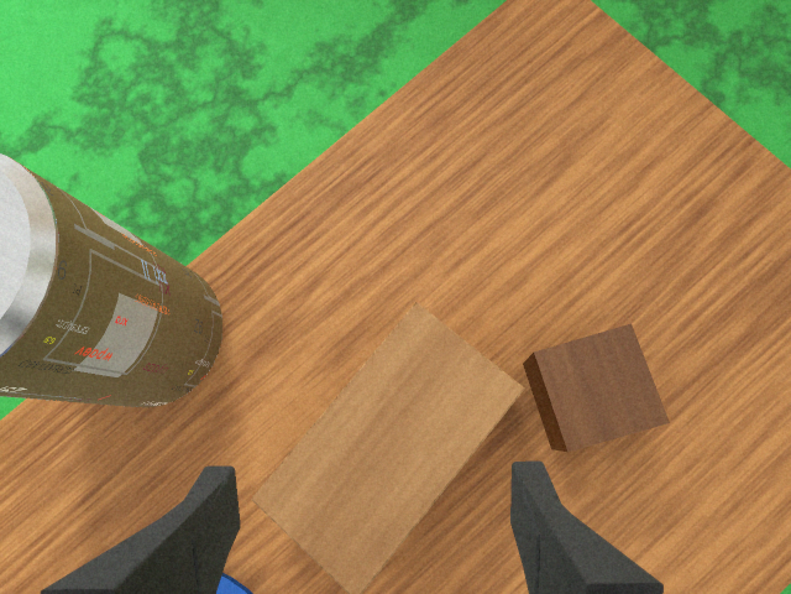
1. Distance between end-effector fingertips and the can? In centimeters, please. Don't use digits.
Ten centimetres
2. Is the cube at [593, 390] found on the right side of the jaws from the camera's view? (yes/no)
Yes
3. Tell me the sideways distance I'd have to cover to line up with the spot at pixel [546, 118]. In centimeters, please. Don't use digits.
Right: seven centimetres
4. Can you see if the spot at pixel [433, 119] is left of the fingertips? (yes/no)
No
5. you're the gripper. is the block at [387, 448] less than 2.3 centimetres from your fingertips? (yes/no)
No
